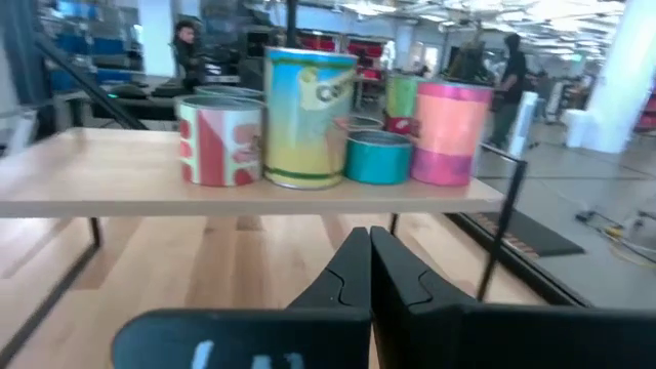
At what distance from the camera does point 390,296 appear? Measure in m.
Answer: 0.071 m
At what distance from the camera does point 72,114 appear? Measure in m.
Answer: 0.357 m
At what distance from the camera does point 441,279 appear? Measure in m.
Answer: 0.069 m
At what distance from the camera does point 103,253 appear? Measure in m.
Answer: 0.393 m
At what distance from the camera does point 505,294 appear? Measure in m.
Answer: 0.384 m
At what distance from the camera does point 436,298 appear? Measure in m.
Answer: 0.061 m
